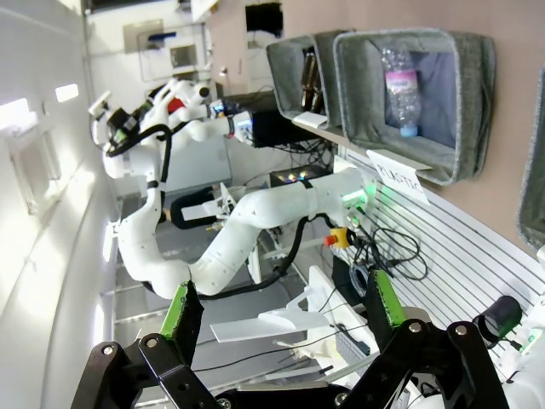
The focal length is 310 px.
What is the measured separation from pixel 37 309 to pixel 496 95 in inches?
109.11

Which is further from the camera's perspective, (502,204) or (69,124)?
(69,124)

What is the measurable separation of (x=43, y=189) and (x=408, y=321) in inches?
136.05

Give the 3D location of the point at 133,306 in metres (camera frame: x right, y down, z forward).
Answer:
(-1.734, 1.194, 3.461)

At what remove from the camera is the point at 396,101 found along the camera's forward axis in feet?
1.64

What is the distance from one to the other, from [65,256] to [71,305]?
20.61 inches

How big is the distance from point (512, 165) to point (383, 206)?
0.56m

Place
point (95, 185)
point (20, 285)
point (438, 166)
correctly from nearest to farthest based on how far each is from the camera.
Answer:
point (438, 166) → point (20, 285) → point (95, 185)

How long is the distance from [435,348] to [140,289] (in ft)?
13.82

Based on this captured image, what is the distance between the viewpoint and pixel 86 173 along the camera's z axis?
418.0 cm

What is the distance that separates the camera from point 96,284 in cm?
338.2

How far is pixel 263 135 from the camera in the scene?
6.279 feet

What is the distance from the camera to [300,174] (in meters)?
2.68

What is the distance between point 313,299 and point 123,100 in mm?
5651

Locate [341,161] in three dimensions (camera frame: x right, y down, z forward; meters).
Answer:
(0.243, -0.171, 1.062)

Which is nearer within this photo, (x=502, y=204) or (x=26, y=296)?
(x=502, y=204)

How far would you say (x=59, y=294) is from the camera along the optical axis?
2277mm

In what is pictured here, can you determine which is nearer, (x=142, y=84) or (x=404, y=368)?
(x=404, y=368)

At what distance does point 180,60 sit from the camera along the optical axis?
5205 mm

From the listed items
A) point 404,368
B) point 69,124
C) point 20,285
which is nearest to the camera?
point 404,368

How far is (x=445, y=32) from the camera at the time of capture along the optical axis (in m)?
0.29

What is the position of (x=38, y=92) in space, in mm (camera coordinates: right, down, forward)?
(-2783, -1400, 2730)

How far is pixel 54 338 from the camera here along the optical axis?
1905 mm
